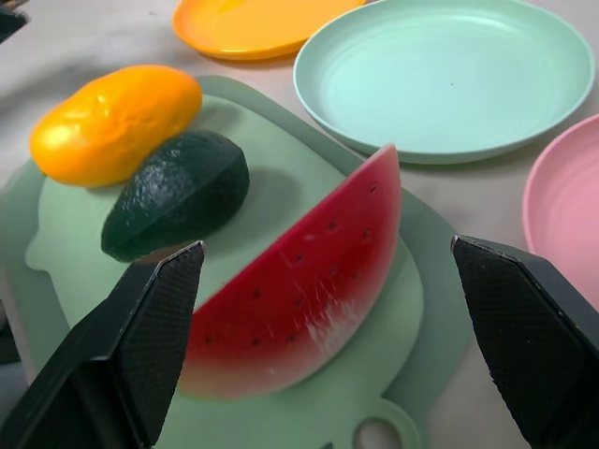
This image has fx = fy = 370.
> I want to know how far the surface at (254, 348) is from the camera. Give it in cm. Just the number.
13.0
> What is the true 3D distance from the surface at (504, 392) to the surface at (592, 84) in cm? Just the number.
20.9
> Find the real distance, not the image one, between the surface at (219, 232) and the surface at (120, 179). Give it in cm. Just the number.
7.7
> Verify: the surface at (219, 232) has smaller depth from the camera than the surface at (356, 430). (Y/N)
N.
